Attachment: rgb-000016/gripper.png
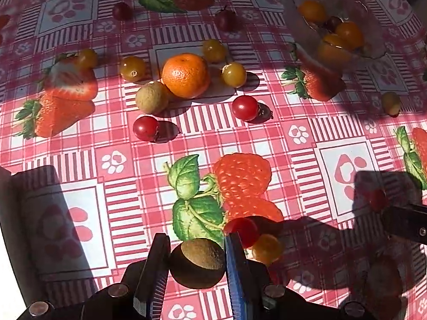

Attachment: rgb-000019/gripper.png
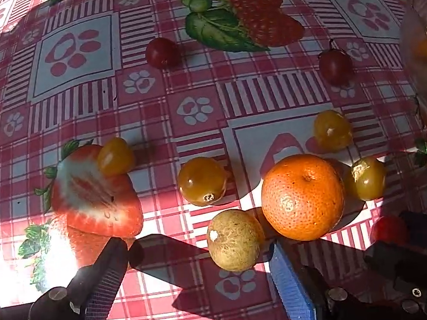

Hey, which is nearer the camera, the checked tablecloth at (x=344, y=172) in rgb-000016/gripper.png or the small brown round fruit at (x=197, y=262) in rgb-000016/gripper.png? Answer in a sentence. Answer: When the checked tablecloth at (x=344, y=172) in rgb-000016/gripper.png and the small brown round fruit at (x=197, y=262) in rgb-000016/gripper.png are compared by distance to the camera, the closer is the small brown round fruit.
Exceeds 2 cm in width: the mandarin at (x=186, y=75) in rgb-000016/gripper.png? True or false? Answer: True.
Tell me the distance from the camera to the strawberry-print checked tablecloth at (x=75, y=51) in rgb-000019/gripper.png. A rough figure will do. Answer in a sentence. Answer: The depth of the strawberry-print checked tablecloth at (x=75, y=51) in rgb-000019/gripper.png is 17 cm.
